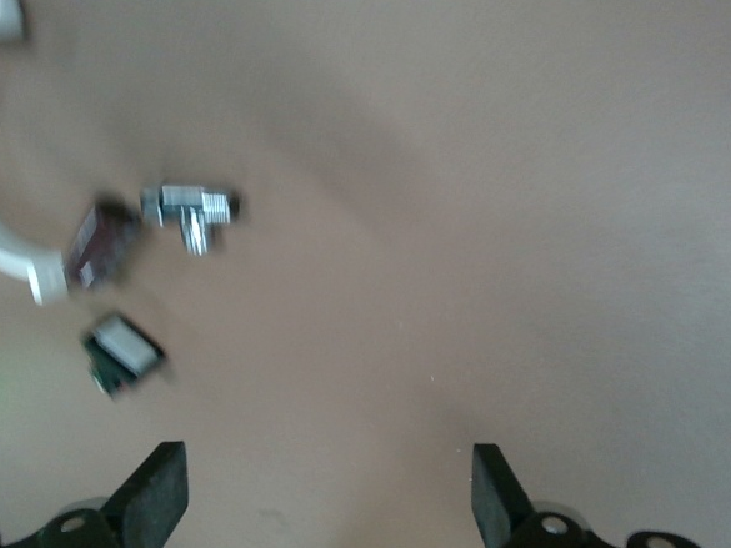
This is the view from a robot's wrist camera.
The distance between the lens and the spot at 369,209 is 286 millimetres.
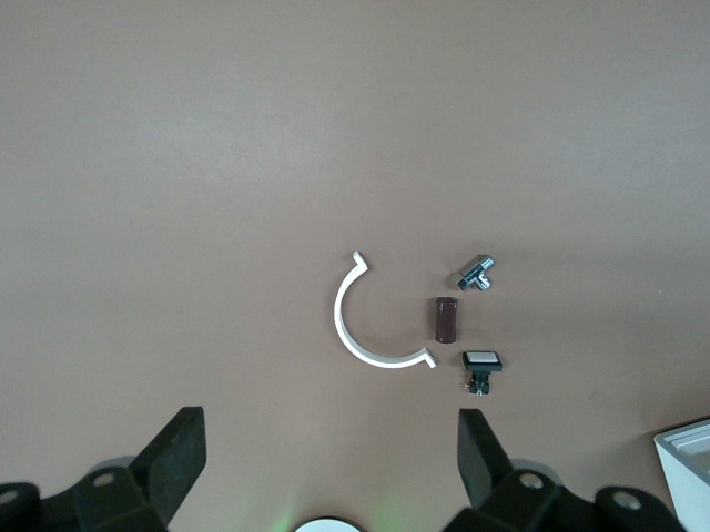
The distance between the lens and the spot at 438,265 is 611 millimetres.
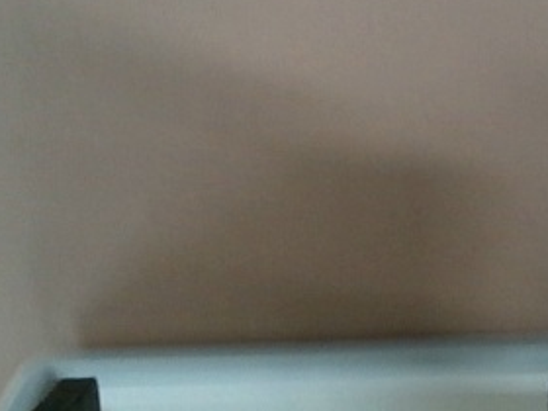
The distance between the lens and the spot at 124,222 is 362 millimetres.
